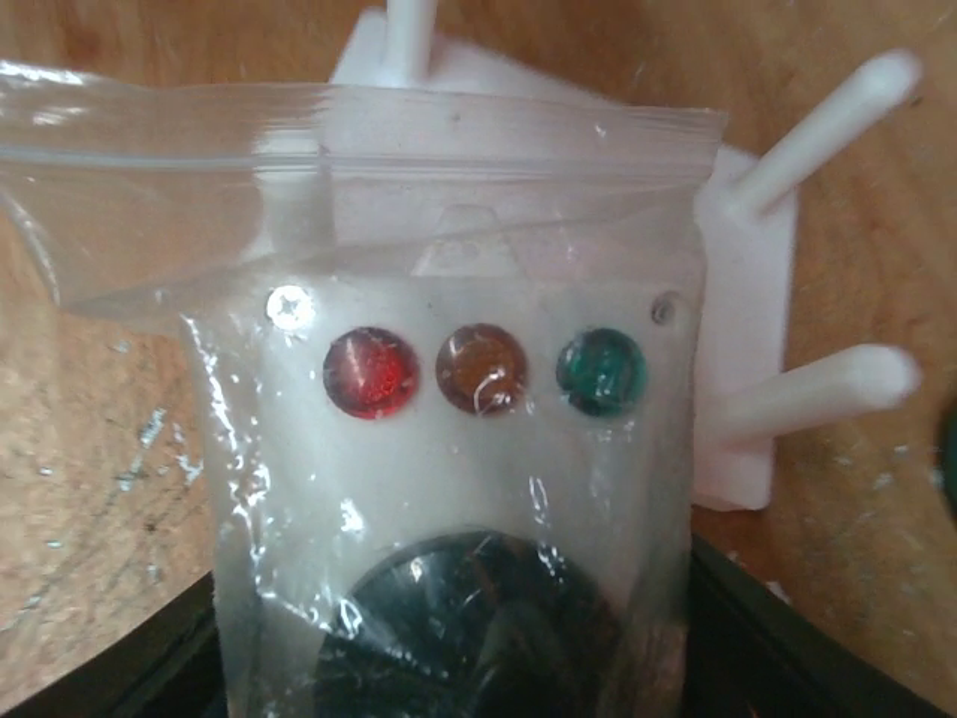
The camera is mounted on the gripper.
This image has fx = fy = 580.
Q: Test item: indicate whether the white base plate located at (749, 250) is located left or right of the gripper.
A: Right
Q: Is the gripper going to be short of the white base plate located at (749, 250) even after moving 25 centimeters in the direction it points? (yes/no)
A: No
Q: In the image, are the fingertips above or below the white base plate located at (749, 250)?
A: Below
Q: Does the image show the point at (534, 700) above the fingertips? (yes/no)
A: No
